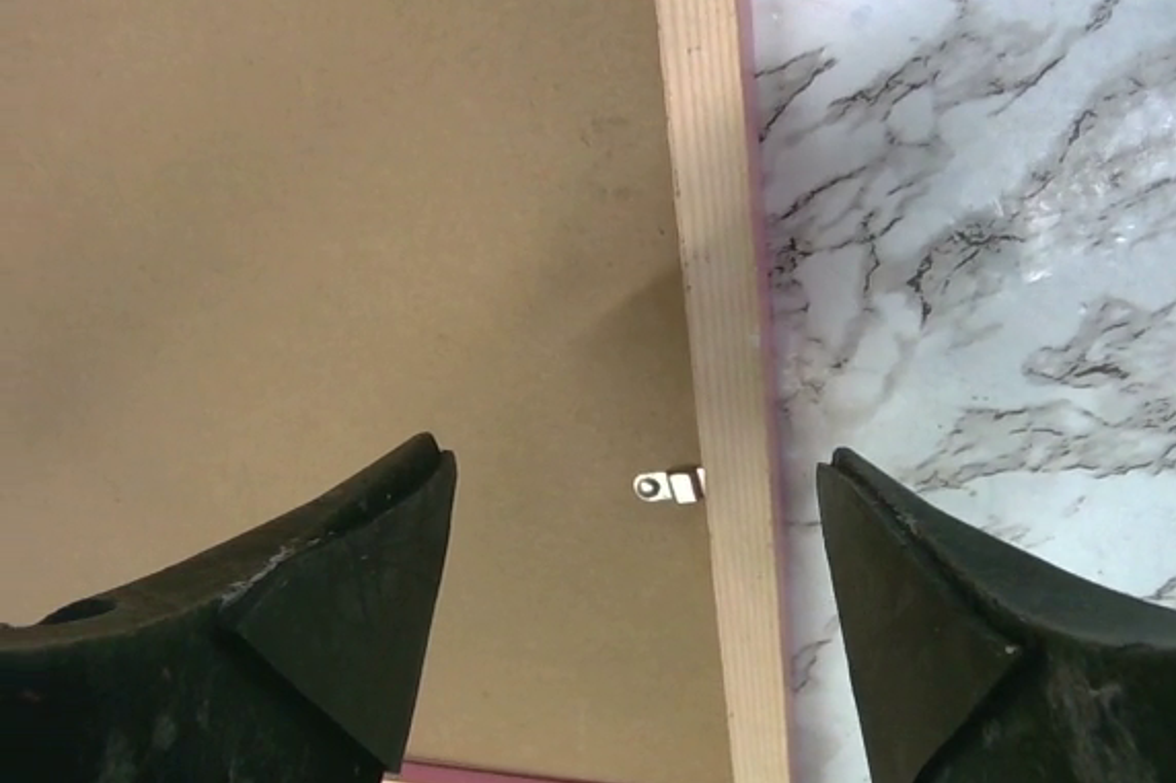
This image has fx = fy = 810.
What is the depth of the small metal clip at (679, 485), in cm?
20.8
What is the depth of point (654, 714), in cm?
22.5
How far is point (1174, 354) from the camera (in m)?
0.167
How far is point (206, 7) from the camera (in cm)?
17.7
